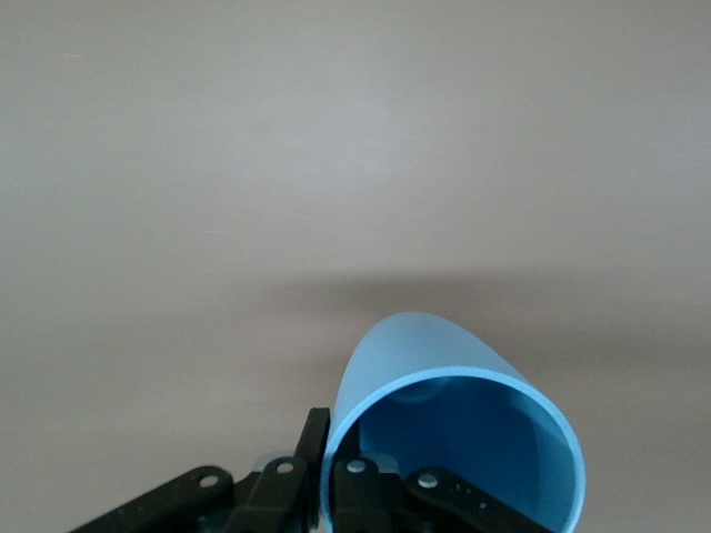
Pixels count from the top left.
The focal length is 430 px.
* **point <62, 209> camera range:** 35 cm.
* **sensor-to-point <134, 111> distance:** 34 cm.
* **est. distance point <608, 459> to point <458, 285>:** 21 cm.
* **3D dist point <3, 213> to point <62, 209>:** 5 cm.
* **point <620, 449> distance from point <457, 252>:** 24 cm.
* **lens-to-point <608, 459> distance:** 39 cm.
* **depth of point <3, 213>:** 35 cm.
* **measured depth of point <457, 252>:** 35 cm.
